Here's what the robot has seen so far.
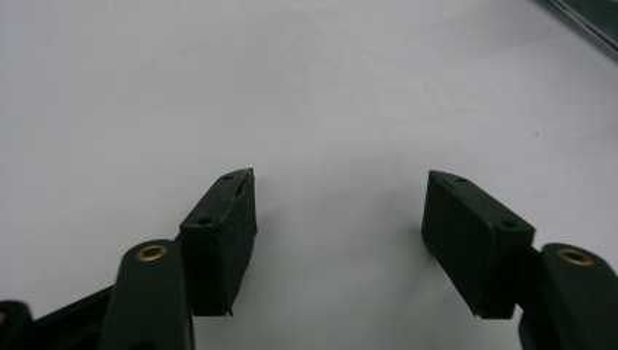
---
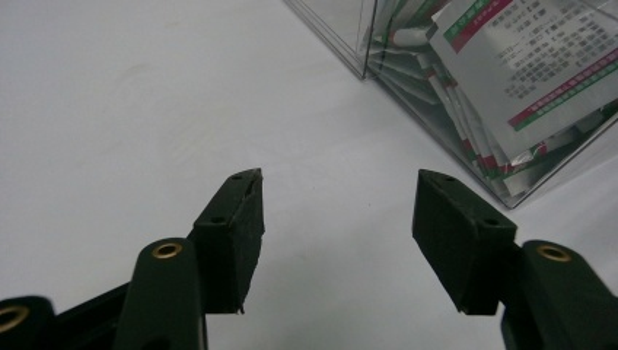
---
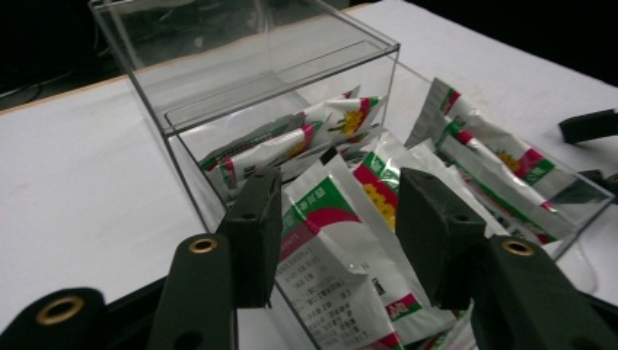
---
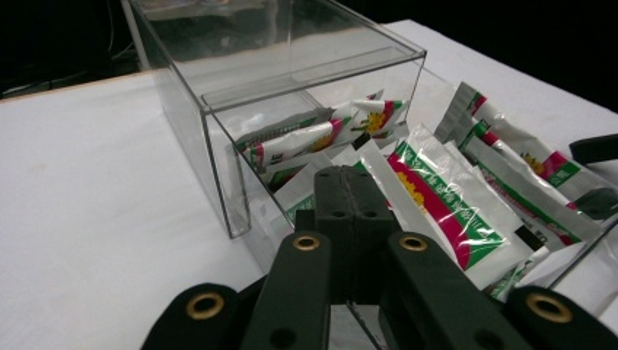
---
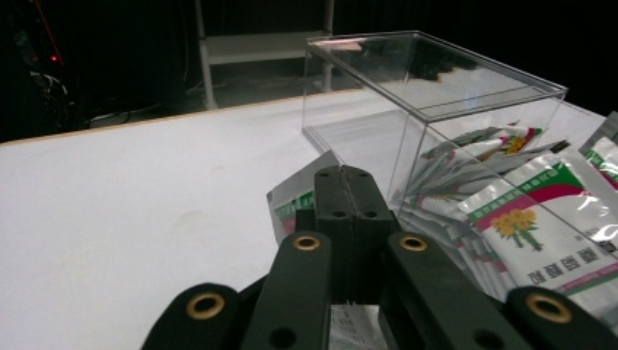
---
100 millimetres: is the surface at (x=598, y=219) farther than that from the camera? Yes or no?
yes
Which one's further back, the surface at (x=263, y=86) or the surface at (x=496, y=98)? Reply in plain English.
The surface at (x=263, y=86) is deeper.
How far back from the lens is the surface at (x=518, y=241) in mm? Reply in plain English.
Estimated at 179 millimetres.
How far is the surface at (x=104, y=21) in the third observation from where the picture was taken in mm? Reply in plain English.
Roughly 232 millimetres from the viewpoint.
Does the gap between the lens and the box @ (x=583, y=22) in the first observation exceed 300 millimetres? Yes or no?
no
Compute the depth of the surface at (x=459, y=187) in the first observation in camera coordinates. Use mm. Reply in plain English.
80 millimetres.
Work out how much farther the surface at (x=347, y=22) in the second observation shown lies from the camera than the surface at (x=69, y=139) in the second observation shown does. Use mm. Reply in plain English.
Looks like 69 millimetres.
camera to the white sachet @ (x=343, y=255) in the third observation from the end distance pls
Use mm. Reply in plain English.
It's 115 millimetres away.
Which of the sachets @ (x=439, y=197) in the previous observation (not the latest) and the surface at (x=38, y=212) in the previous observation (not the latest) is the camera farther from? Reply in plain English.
Probably the surface at (x=38, y=212) in the previous observation (not the latest).
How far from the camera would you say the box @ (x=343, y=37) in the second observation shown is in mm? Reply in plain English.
267 millimetres or so.
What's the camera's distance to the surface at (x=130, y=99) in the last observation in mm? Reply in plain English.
Its depth is about 1621 millimetres.
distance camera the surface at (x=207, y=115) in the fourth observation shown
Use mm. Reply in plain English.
Maybe 153 millimetres.
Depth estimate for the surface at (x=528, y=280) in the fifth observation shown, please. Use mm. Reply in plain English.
The surface at (x=528, y=280) in the fifth observation shown sits about 175 millimetres away.
